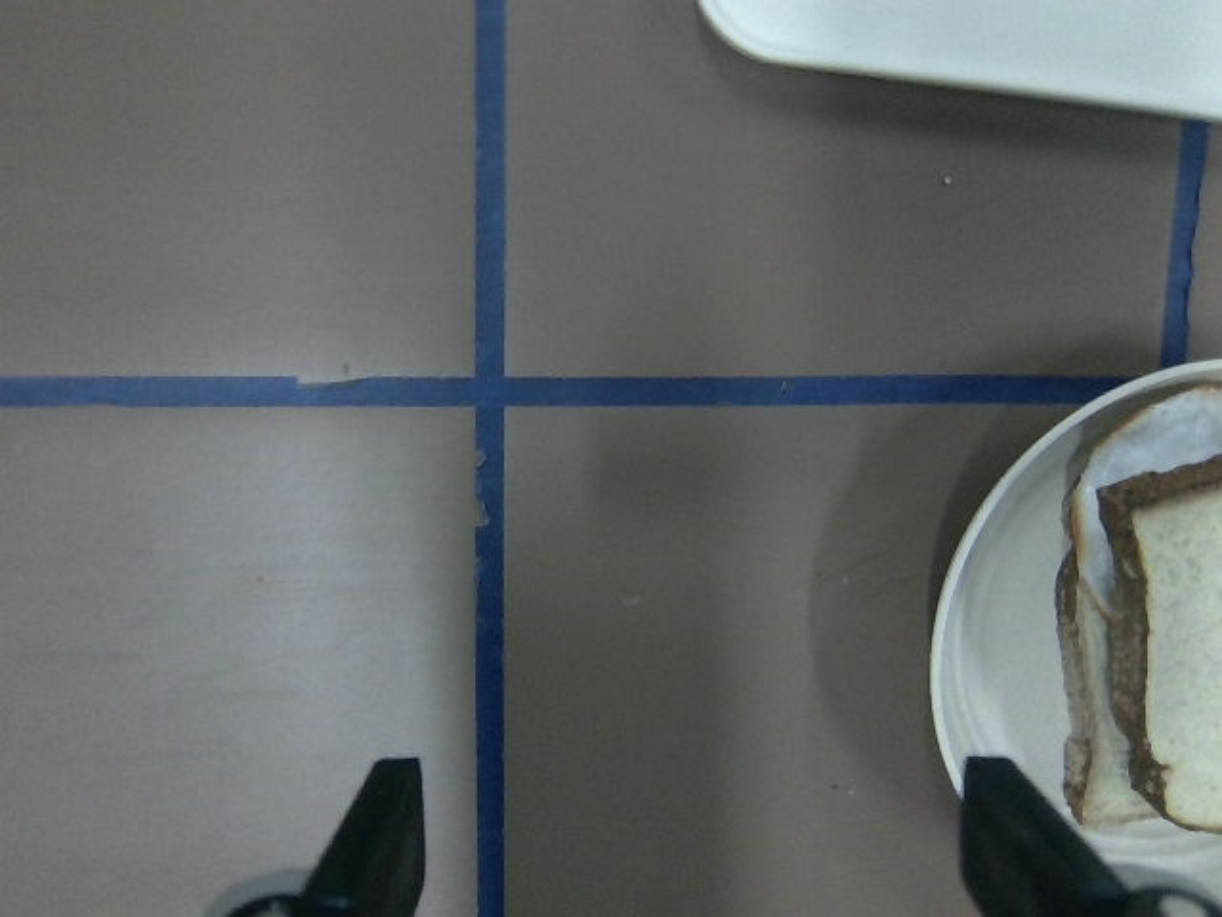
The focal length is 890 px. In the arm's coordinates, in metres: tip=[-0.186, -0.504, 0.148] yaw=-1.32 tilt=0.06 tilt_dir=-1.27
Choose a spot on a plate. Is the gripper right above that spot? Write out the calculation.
Plate: pixel (995, 658)
Where the gripper would land: (626, 577)
Error right in the picture ≈ 0.132 m
Error up in the picture ≈ -0.034 m
Picture right, in the arm's axes = (cos(yaw), sin(yaw)) = (cos(-1.32), sin(-1.32)) = (0.248, -0.969)
Picture up, in the arm's axes = (-sin(yaw), cos(yaw)) = (0.969, 0.248)
Move = error right × picture right + error up × picture up = 0.132 × (0.248, -0.969) + (-0.034) × (0.969, 0.248) = (0.000, -0.136) m
New position = tip + move = (-0.186, -0.504) + (0.000, -0.136) = (-0.186, -0.640) m
Distance to move = √(0.000² + (-0.136)²) = 0.136 m
Lined up (within 0.02 m)? 0.136 ≥ 0.02, so no
